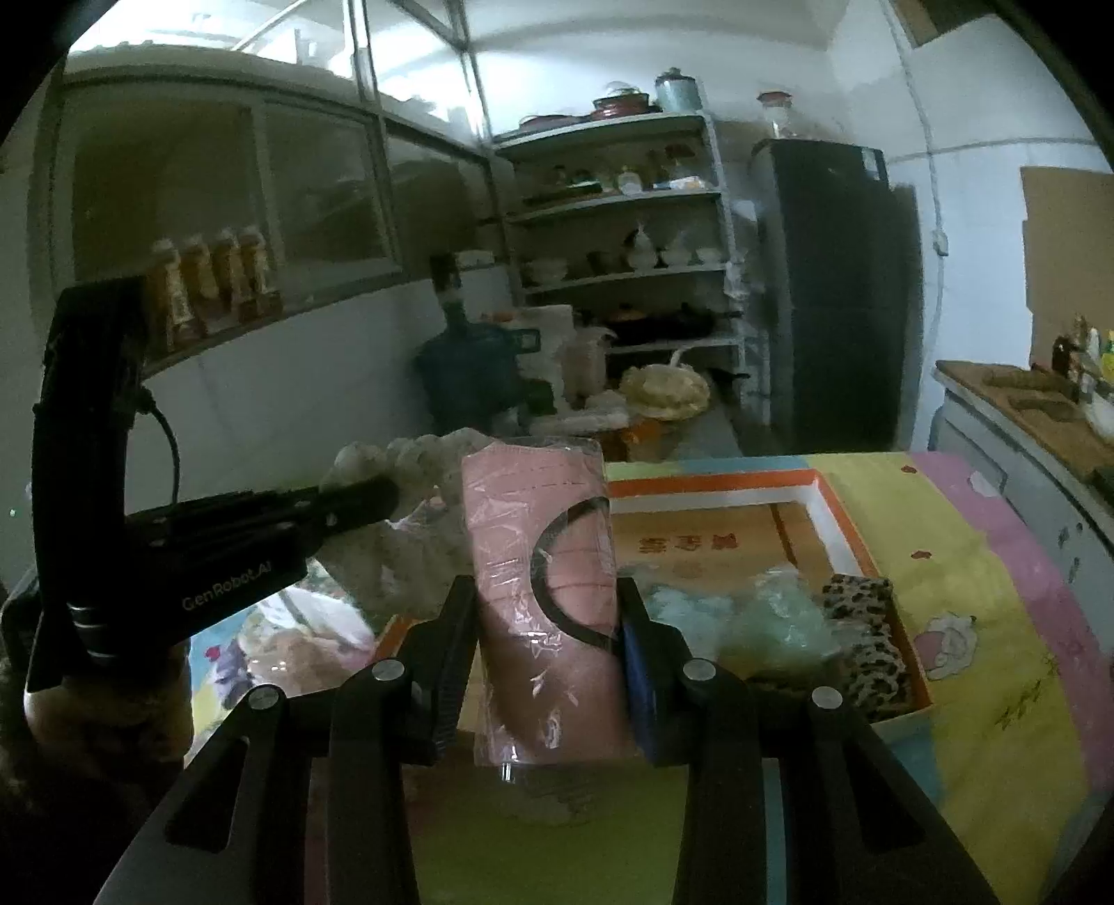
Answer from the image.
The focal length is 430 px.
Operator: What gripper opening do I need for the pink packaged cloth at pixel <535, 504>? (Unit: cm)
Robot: I'd put it at 3.5 cm.
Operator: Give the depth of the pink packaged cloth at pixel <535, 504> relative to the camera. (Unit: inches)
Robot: Estimated at 4.4 in.
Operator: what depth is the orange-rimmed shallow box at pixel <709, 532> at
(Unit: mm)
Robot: Estimated at 313 mm.
